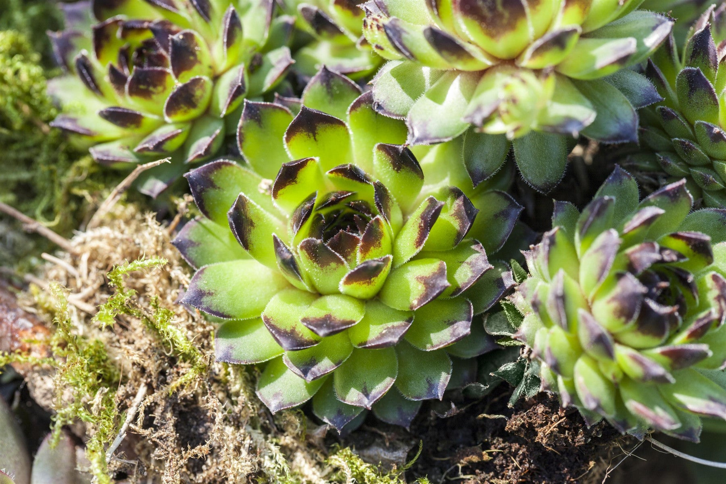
narrower than 3 cm, the sempervivum rosette at x=343, y=258?
Answer:
no
What's the grasp width for the pointed leaf at x=229, y=287?
Answer:
About 1.2 cm across.
The sempervivum rosette at x=343, y=258 from the pointed leaf at x=229, y=287, distance?
Answer:
Roughly 2.5 cm.
